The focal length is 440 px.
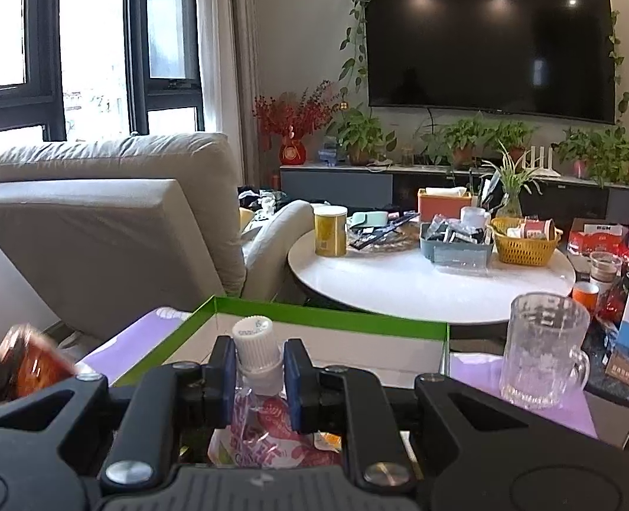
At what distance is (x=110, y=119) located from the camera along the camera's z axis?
1.82 m

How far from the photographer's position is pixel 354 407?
3.12 inches

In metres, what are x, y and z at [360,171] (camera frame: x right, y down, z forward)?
(0.271, -0.484, 2.506)

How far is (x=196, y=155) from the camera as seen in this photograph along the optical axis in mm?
748

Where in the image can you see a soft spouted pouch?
(254, 415)

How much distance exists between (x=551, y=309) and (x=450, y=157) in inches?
85.63

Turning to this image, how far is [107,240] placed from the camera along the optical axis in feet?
2.43

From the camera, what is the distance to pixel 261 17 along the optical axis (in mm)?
2505

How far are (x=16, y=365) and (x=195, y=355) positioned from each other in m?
0.32

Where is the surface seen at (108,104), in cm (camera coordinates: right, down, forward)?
(-94.1, -70.0, 178.8)

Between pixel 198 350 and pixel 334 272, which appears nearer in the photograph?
pixel 198 350

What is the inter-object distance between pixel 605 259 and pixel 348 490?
1123 mm

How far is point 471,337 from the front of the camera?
791 mm

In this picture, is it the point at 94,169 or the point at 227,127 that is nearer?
the point at 94,169

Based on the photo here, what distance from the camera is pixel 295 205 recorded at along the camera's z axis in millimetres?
1253

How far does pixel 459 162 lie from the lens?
2.41 metres

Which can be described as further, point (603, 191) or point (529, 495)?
point (603, 191)

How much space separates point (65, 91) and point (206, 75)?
97.6 cm
